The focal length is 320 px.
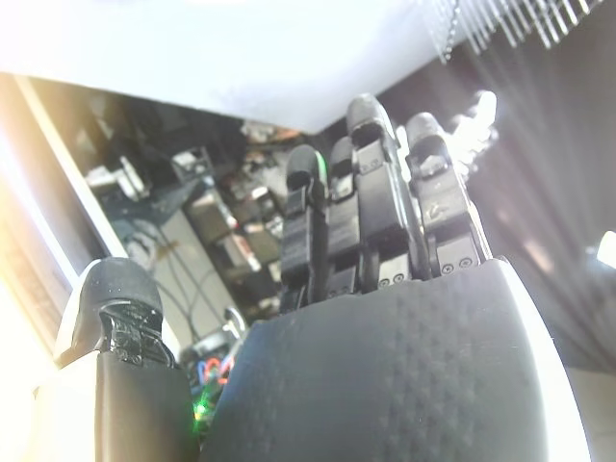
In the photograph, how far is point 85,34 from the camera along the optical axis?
251 millimetres

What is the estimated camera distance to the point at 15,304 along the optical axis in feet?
1.284

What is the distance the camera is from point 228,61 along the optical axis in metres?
0.379

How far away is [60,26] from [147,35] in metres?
0.070

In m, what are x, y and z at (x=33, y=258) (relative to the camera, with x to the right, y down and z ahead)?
(-0.419, 0.018, 0.440)

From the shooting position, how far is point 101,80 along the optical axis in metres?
0.308

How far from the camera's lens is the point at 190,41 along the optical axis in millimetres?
320

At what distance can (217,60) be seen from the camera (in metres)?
0.369

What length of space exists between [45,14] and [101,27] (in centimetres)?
4.1

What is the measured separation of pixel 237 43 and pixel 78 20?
16.1cm

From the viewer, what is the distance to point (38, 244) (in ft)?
1.503

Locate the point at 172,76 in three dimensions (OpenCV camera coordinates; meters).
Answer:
(-0.177, -0.192, 0.358)

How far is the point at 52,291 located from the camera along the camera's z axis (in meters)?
0.439

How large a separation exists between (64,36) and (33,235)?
0.349 metres

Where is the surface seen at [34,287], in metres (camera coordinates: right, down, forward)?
(-0.397, 0.056, 0.418)

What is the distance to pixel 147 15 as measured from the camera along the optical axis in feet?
0.872
